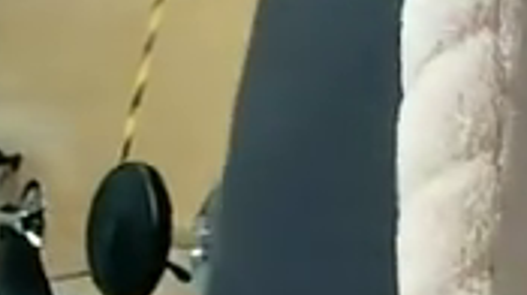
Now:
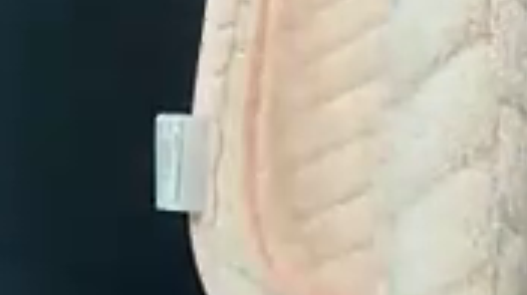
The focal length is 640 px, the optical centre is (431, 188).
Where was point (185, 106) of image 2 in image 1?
hidden
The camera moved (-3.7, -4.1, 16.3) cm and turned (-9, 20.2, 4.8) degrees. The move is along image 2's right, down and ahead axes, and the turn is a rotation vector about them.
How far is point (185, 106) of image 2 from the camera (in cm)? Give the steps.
Same point in image 1: hidden, so can't triangulate
Estimated depth ~ 20.6 cm
